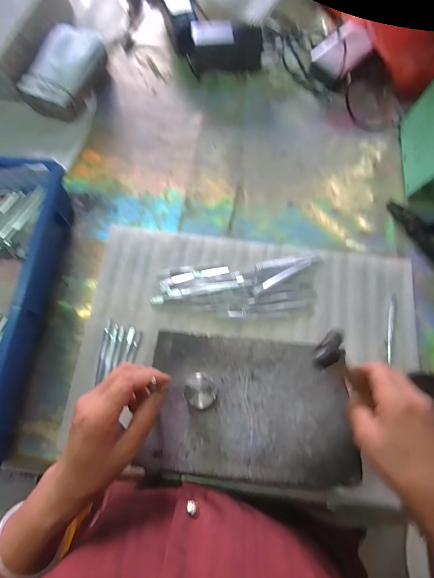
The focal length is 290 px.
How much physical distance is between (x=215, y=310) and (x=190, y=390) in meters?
0.130

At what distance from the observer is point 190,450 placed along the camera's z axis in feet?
1.052

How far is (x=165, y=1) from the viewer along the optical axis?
580 mm

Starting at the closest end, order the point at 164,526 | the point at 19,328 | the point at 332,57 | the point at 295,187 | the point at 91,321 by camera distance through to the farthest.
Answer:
the point at 164,526 < the point at 19,328 < the point at 91,321 < the point at 295,187 < the point at 332,57

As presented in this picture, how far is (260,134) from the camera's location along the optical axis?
1.735ft

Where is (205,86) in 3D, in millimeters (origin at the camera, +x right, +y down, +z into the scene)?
(-23, -397, 572)

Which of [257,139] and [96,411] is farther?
[257,139]

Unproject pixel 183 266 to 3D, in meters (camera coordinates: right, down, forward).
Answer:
(-0.051, -0.034, 0.441)

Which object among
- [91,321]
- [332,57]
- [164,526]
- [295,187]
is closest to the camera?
[164,526]

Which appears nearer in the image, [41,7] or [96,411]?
[96,411]

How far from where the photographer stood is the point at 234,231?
0.463m

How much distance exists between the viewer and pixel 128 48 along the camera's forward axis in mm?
600

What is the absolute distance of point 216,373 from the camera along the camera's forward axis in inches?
13.55

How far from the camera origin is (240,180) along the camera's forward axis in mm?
498

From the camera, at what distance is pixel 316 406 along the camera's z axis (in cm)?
33.4

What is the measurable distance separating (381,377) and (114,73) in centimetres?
69.1

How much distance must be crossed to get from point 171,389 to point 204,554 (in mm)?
147

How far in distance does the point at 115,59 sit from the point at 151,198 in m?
0.340

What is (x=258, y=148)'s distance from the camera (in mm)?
520

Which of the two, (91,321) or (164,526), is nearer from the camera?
(164,526)

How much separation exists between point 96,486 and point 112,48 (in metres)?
0.776

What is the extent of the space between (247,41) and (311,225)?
1.256 ft

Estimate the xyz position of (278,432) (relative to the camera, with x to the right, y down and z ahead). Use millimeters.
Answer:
(69, 160, 325)
